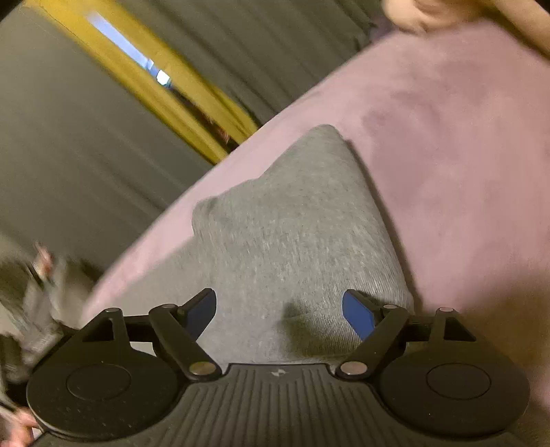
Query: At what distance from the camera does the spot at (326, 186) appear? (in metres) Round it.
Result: 0.22 m
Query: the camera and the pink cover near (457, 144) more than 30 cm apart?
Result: no
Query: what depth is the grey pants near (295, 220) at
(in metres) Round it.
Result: 0.21 m
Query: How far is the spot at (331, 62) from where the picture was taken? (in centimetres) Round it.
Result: 103 cm
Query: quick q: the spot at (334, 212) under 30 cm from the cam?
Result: yes
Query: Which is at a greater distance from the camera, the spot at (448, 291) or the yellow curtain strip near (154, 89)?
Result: the yellow curtain strip near (154, 89)
